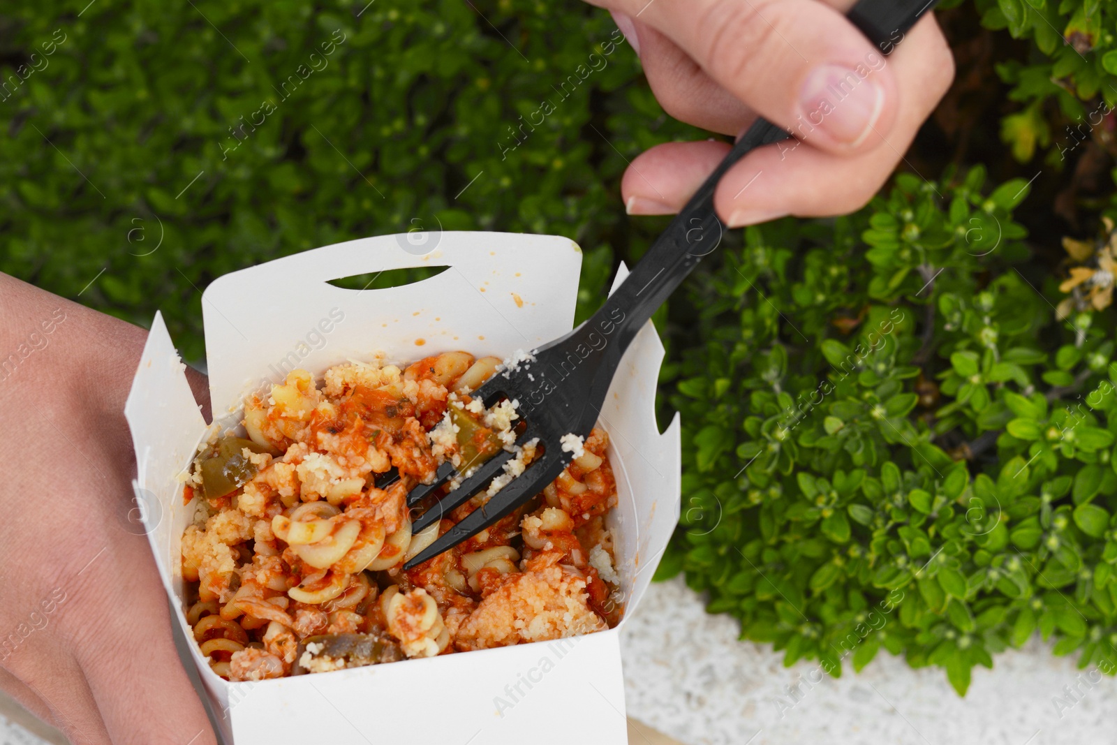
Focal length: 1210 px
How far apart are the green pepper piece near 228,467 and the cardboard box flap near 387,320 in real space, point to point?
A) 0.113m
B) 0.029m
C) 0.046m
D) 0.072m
C

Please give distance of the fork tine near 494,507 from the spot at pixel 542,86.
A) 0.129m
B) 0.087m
A

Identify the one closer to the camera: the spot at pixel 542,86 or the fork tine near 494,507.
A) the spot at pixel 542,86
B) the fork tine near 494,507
B

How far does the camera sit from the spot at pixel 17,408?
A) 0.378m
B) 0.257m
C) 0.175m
B

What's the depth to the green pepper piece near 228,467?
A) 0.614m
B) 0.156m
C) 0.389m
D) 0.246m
D

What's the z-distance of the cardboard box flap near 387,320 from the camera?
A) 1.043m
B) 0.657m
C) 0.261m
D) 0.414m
C

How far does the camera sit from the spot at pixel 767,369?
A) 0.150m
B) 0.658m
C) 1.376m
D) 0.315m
D

